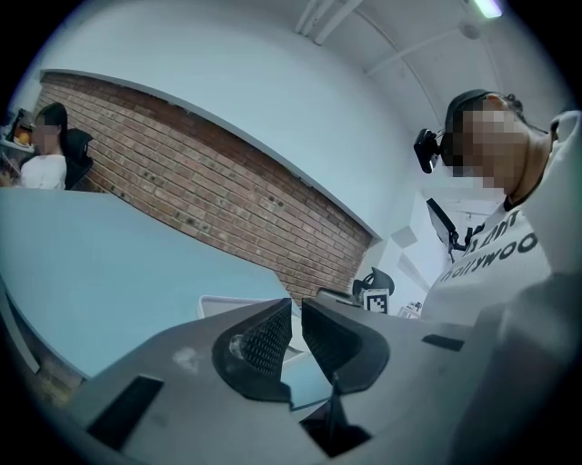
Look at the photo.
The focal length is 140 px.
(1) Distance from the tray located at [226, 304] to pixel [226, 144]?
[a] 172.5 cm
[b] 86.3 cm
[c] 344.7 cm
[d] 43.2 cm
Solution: [b] 86.3 cm
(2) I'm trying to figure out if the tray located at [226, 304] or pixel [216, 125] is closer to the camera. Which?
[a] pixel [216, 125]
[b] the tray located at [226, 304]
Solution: [b] the tray located at [226, 304]
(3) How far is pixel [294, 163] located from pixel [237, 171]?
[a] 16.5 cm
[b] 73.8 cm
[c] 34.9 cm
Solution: [c] 34.9 cm
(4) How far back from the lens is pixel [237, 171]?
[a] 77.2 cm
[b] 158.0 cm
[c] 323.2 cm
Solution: [a] 77.2 cm
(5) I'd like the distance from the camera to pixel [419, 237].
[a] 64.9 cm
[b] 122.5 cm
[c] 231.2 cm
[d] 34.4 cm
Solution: [b] 122.5 cm
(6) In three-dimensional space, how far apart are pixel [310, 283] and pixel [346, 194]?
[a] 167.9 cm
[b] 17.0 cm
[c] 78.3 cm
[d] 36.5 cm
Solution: [c] 78.3 cm
